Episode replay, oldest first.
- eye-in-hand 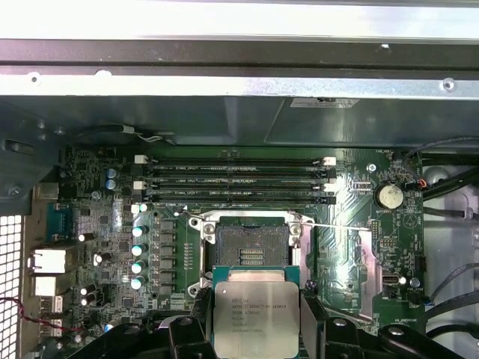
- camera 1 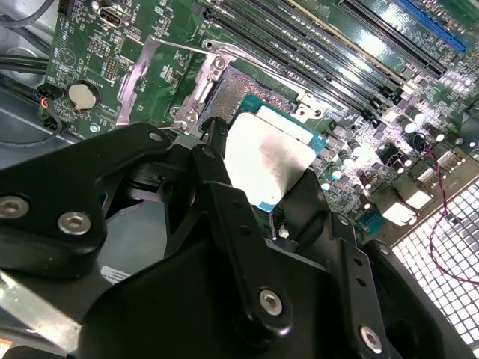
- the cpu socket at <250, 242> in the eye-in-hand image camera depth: 9.5 inches
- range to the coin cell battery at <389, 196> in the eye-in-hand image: 9.5 inches
